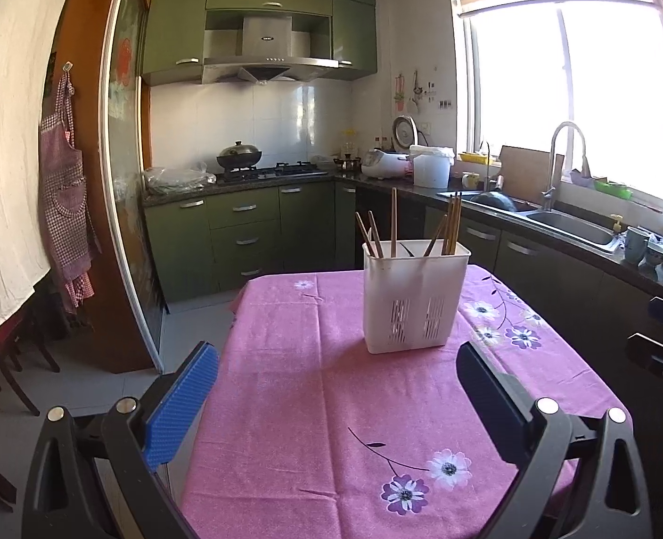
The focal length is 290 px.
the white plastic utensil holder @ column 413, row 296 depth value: 37.8 cm
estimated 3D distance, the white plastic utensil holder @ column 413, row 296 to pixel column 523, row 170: 129.1 cm
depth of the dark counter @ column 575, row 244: 62.4 cm
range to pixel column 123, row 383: 114.6 cm
